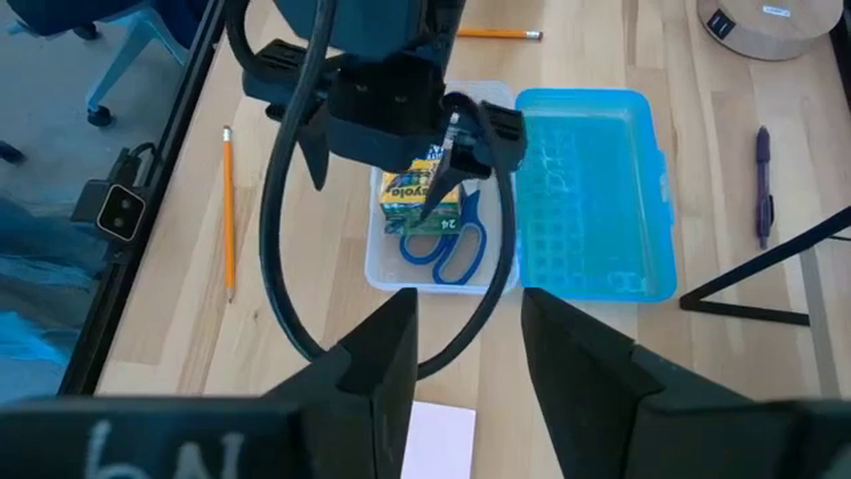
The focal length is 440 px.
Euclidean distance, fingertips → the blue lid at (593, 192)?
That's about 364 mm.

